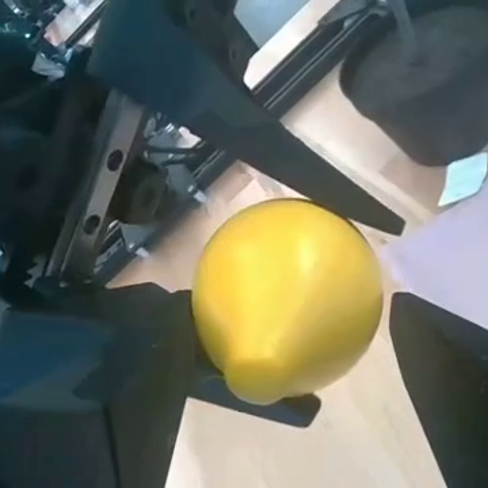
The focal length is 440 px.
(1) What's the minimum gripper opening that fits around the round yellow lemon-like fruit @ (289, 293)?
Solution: 4.2 centimetres
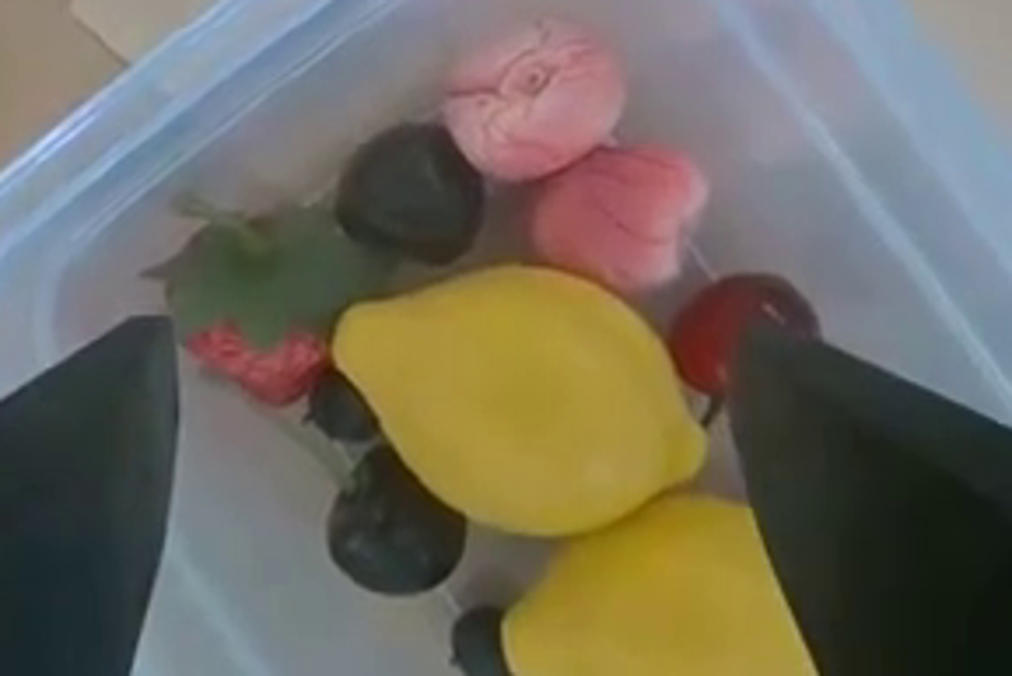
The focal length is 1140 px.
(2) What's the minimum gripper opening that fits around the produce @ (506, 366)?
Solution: 4.2 centimetres
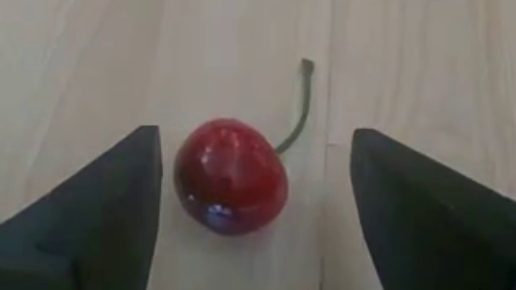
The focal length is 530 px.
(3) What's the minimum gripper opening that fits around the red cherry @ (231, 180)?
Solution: 2.4 centimetres
